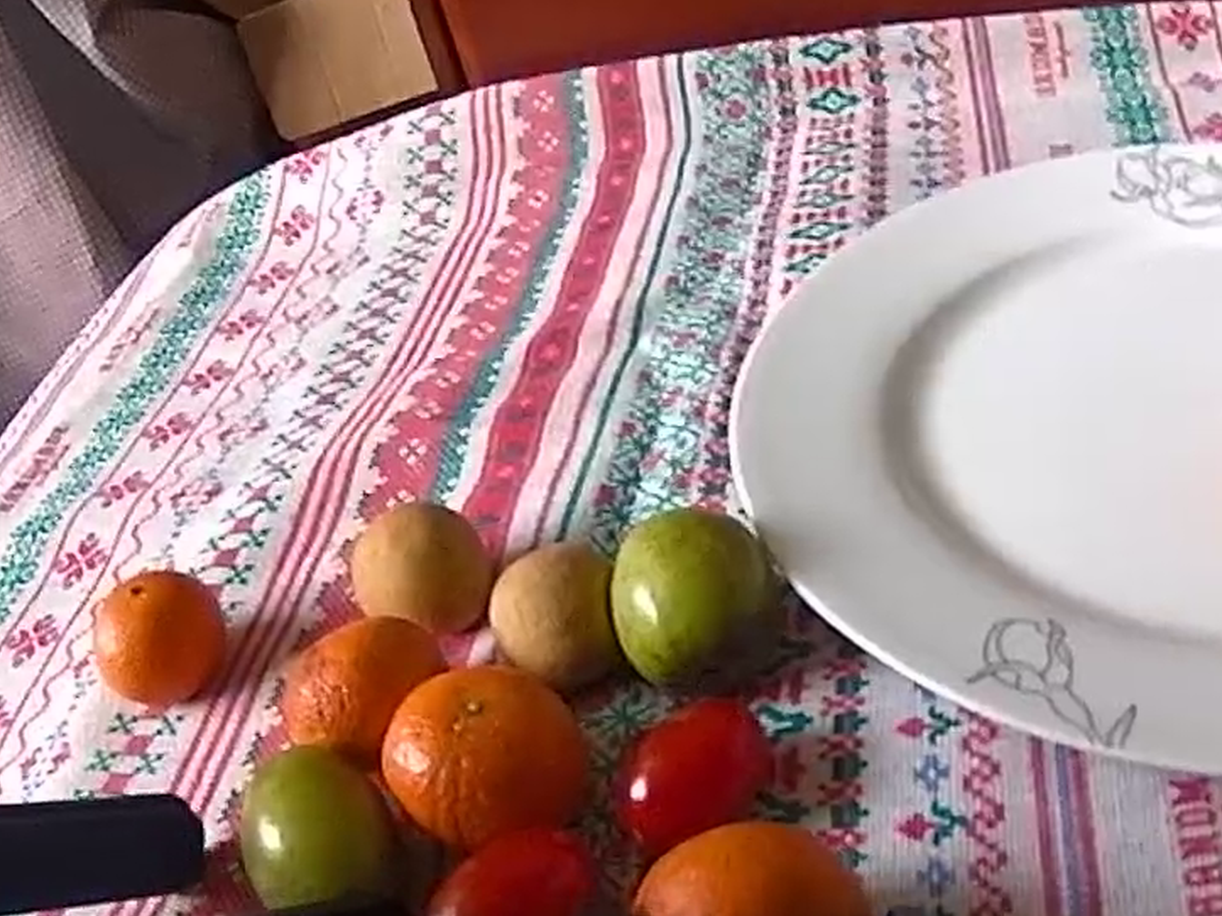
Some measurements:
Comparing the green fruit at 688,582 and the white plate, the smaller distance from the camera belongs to the green fruit.
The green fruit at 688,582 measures 0.028 m across.
